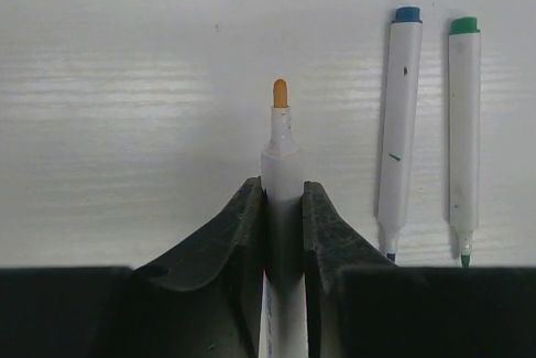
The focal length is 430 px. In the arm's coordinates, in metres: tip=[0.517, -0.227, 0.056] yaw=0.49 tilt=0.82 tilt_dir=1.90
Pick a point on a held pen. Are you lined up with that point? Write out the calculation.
Held pen: pixel (283, 161)
Where the gripper would land if lowered straight down: (285, 187)
Offset right in the picture: about -0.004 m
Offset up in the picture: about 0.012 m
Picture right, in the arm's axes = (cos(yaw), sin(yaw)) = (cos(0.49), sin(0.49)) = (0.882, 0.471)
Picture up, in the arm's axes = (-sin(yaw), cos(yaw)) = (-0.471, 0.882)
Move = offset right * picture right + offset up * picture up = -0.004 * (0.882, 0.471) + 0.012 * (-0.471, 0.882) = (-0.009, 0.009) m
Target = tip + move = (0.517, -0.227) + (-0.009, 0.009) = (0.508, -0.218) m
Length of the move = sqrt((-0.009)^2 + 0.009^2) = 0.013 m
Lined up (within 0.02 m)? 0.013 < 0.02, so yes
